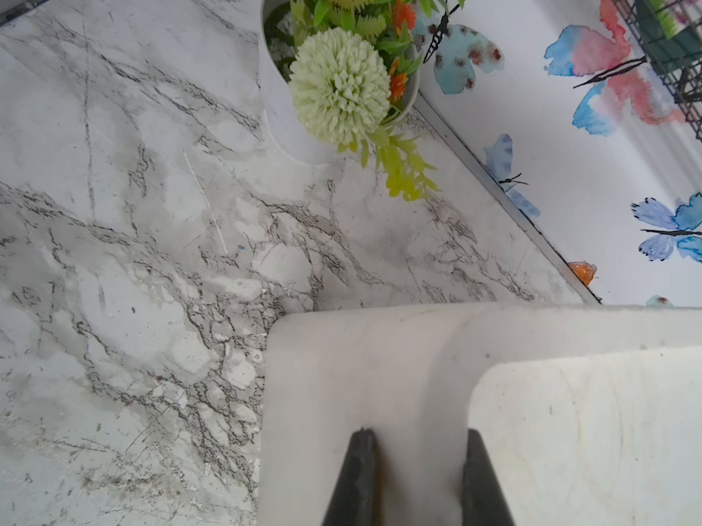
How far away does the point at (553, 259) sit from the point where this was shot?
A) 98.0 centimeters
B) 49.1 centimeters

B

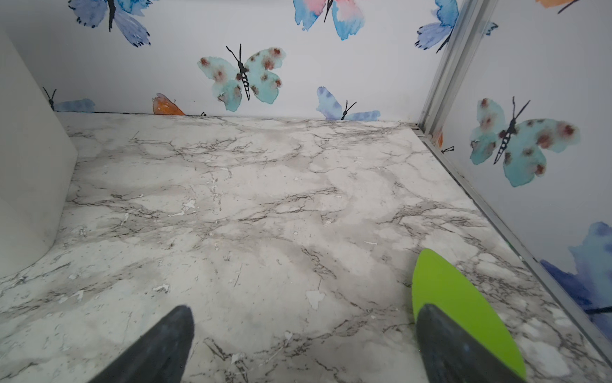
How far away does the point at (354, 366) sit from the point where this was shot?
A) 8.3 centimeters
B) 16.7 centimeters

B

